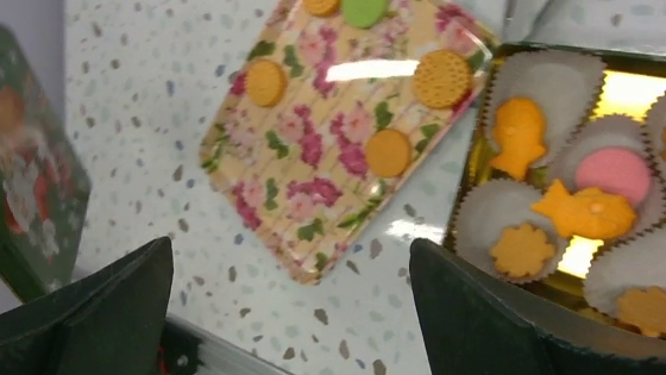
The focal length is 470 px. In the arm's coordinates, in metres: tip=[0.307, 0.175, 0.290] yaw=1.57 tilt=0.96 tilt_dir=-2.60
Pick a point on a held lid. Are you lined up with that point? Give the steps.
Held lid: at (1, 172)
Where the gripper would land if lowered straight down: (488, 188)
Offset right in the picture ≈ -0.238 m
Offset up in the picture ≈ 0.015 m
Picture right, in the arm's axes = (cos(yaw), sin(yaw)) = (cos(1.57), sin(1.57)) = (0.001, 1.000)
Picture up, in the arm's axes = (-sin(yaw), cos(yaw)) = (-1.000, 0.001)
Move = offset right × picture right + offset up × picture up = -0.238 × (0.001, 1.000) + 0.015 × (-1.000, 0.001) = (-0.015, -0.238) m
New position = tip + move = (0.307, 0.175) + (-0.015, -0.238) = (0.292, -0.063) m
Distance to move = √((-0.015)² + (-0.238)²) = 0.238 m
Lined up (within 0.02 m)? 0.238 ≥ 0.02, so no
